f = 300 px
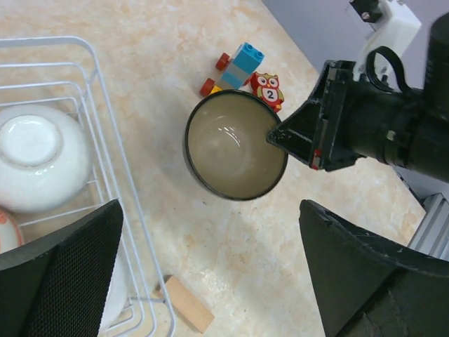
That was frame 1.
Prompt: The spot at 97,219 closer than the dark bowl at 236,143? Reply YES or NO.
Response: YES

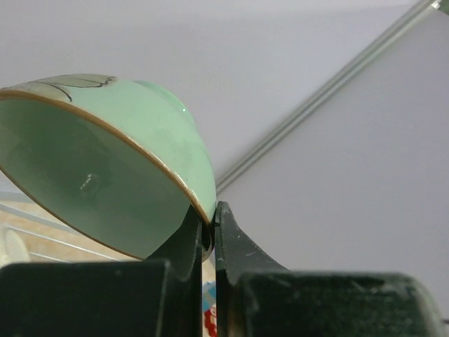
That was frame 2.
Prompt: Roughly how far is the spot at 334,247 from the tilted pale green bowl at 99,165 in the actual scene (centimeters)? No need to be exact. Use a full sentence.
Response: The distance separating the spot at 334,247 and the tilted pale green bowl at 99,165 is roughly 77cm.

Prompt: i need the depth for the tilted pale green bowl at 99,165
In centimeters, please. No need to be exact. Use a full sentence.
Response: Looking through the camera, the tilted pale green bowl at 99,165 is about 18cm away.

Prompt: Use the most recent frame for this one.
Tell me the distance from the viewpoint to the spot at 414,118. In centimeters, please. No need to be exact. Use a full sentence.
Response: The depth at the spot at 414,118 is 80cm.

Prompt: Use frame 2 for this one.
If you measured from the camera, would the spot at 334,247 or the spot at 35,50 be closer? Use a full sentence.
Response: The spot at 334,247 and the spot at 35,50 differ in depth, and the closer of them is the spot at 35,50.

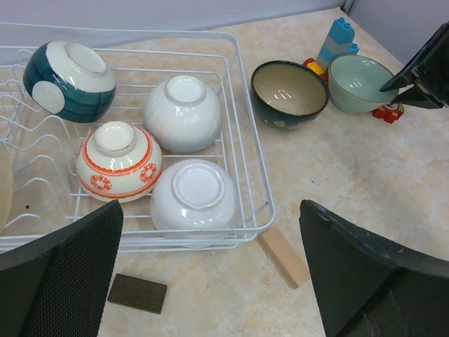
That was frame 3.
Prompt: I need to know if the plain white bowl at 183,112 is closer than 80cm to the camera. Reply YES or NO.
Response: YES

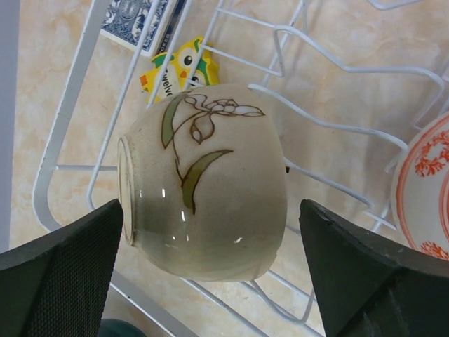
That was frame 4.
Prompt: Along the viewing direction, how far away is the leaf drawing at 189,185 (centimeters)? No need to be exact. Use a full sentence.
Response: The z-distance from the camera to the leaf drawing at 189,185 is 13cm.

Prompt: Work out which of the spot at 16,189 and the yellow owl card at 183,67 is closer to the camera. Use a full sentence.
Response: Of the yellow owl card at 183,67 and the spot at 16,189, the one nearer the lens is the yellow owl card at 183,67.

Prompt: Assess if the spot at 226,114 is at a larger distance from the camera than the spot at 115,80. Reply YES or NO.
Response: NO

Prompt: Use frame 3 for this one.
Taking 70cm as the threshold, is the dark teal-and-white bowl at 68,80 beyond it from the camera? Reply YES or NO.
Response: NO

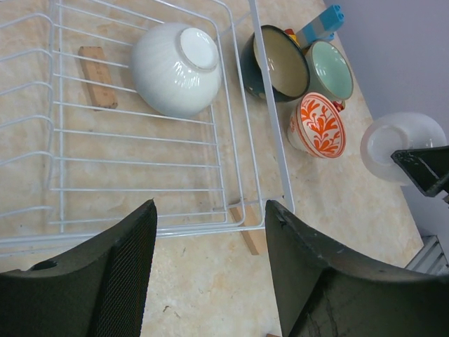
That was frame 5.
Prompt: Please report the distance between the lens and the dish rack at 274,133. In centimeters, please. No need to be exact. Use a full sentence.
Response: Relative to the camera, the dish rack at 274,133 sits at a depth of 35cm.

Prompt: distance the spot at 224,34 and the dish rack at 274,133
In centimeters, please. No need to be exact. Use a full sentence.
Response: Going straight from the spot at 224,34 to the dish rack at 274,133 covers 25cm.

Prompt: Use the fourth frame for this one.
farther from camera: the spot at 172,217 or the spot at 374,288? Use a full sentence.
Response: Of the two, the spot at 172,217 and the spot at 374,288, the farther is the spot at 172,217.

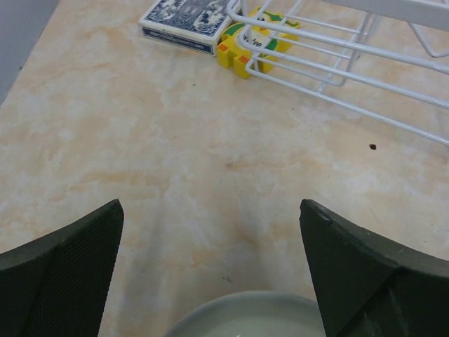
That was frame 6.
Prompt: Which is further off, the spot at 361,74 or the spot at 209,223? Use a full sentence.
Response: Of the spot at 361,74 and the spot at 209,223, the one with the larger depth is the spot at 361,74.

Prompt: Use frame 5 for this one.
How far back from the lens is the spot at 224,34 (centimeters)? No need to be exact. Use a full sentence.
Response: From where the picture was taken, the spot at 224,34 is about 51cm away.

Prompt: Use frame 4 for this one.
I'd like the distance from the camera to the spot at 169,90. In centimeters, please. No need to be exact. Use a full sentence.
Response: The camera is separated from the spot at 169,90 by 26cm.

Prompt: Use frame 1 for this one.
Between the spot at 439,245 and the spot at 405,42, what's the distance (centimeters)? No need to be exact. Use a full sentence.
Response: Measured point to point, the spot at 439,245 and the spot at 405,42 are 50cm apart.

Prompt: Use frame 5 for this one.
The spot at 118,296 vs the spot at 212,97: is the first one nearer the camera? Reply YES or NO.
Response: YES

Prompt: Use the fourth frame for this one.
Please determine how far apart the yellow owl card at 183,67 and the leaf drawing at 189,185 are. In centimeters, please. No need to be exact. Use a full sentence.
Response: A straight line from the yellow owl card at 183,67 to the leaf drawing at 189,185 would be 16cm long.

